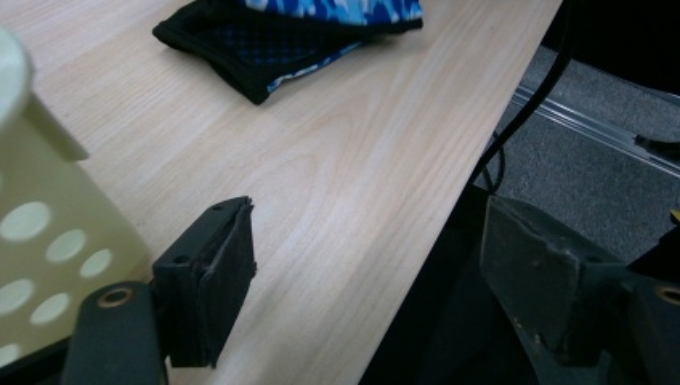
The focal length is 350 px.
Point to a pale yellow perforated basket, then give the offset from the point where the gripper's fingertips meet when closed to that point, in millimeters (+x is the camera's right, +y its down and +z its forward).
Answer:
(40, 223), offset (-76, -1, -37)

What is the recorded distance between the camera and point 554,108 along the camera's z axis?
3.794 feet

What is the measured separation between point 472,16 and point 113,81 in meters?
0.209

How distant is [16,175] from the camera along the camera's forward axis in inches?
2.60

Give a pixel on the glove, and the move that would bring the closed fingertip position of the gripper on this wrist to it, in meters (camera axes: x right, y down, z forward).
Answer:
(273, 40), offset (-0.043, -0.084, 0.060)

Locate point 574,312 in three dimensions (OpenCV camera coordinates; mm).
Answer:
(45, 23, 65)

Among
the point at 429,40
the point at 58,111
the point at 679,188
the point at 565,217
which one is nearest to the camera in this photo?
the point at 58,111

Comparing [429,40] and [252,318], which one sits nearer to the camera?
[252,318]

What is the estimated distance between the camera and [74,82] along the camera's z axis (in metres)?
0.162

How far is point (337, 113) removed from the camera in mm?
168

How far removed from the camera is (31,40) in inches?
6.77

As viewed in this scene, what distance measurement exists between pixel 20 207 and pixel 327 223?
91mm

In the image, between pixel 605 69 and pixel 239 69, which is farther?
pixel 605 69

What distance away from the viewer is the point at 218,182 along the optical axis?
0.468 ft

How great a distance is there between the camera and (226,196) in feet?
0.460

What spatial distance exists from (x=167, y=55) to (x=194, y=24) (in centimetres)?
2.3

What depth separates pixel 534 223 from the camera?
0.080 meters

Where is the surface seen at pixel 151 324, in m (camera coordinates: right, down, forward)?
(-0.030, 0.021, 0.056)

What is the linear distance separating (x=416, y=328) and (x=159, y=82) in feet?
0.676
